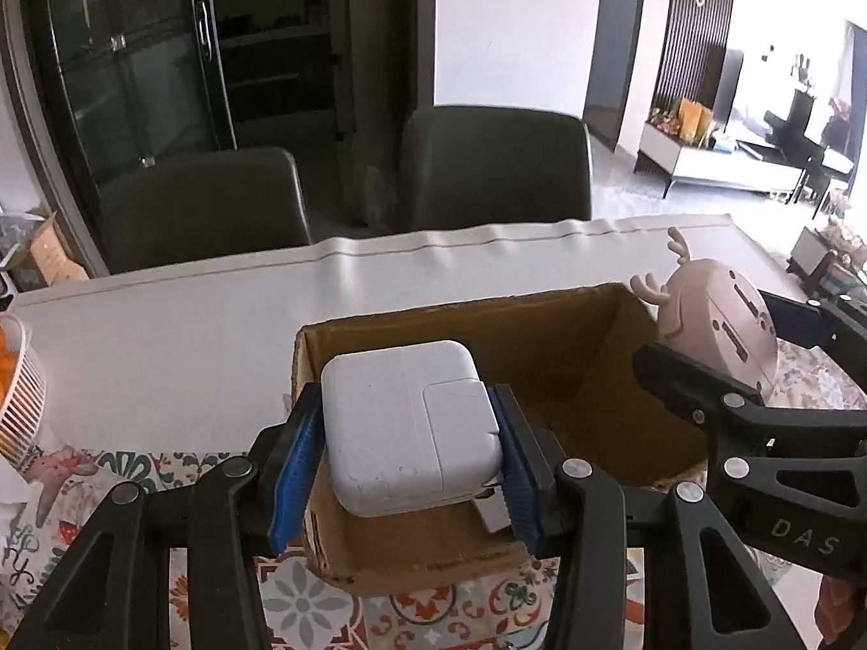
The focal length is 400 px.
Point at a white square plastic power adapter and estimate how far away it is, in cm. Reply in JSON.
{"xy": [411, 426], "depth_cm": 9.7}
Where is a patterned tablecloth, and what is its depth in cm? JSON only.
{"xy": [308, 603], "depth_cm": 22.9}
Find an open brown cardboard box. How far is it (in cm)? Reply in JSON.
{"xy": [591, 320], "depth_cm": 27.8}
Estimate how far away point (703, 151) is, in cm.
191.1
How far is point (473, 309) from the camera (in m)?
0.250
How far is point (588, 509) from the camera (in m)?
0.061
